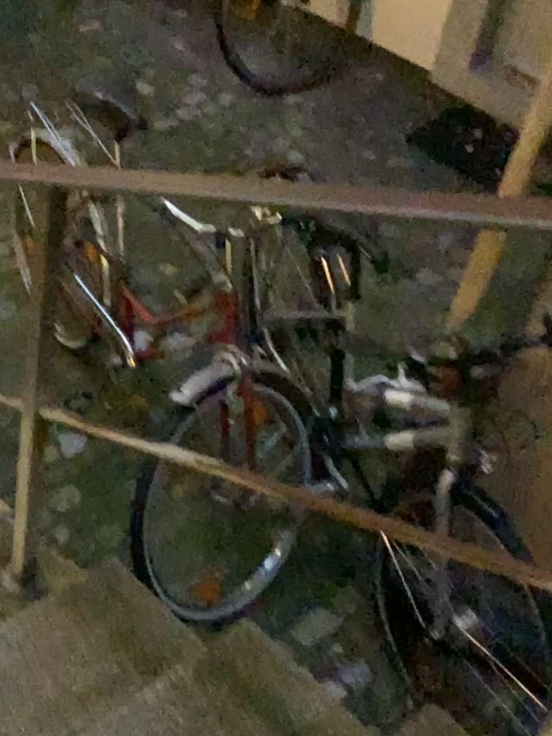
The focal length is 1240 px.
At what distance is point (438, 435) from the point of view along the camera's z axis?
314cm

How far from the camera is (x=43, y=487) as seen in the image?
3.15 meters

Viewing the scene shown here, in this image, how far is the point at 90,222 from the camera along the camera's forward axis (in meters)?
3.71

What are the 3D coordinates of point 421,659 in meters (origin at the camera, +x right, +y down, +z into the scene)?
(0.34, 0.68, 2.89)

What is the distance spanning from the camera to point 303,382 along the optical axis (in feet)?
11.1

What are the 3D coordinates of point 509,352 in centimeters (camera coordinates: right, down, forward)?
(48, -3, 259)

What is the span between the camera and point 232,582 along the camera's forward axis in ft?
10.2

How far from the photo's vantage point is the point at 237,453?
3.13 meters

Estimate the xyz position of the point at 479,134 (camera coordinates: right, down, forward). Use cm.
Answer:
(79, -91, 500)

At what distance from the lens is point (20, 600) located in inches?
86.4

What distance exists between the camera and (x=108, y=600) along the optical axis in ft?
7.00

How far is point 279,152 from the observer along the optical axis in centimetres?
484
